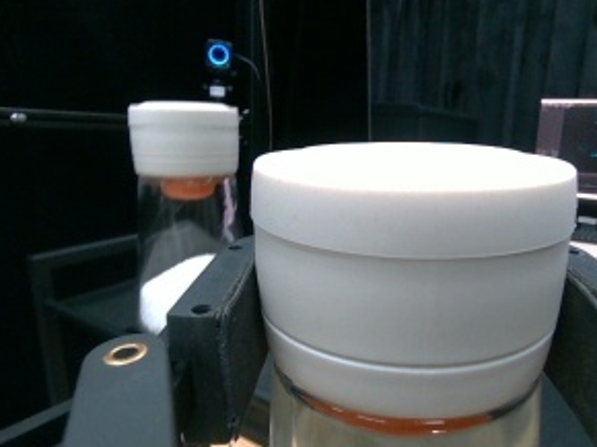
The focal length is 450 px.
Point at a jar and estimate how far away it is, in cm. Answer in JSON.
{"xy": [182, 130], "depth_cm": 22.0}
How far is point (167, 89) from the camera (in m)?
1.159
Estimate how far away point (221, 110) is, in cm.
23.3
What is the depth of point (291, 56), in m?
1.303
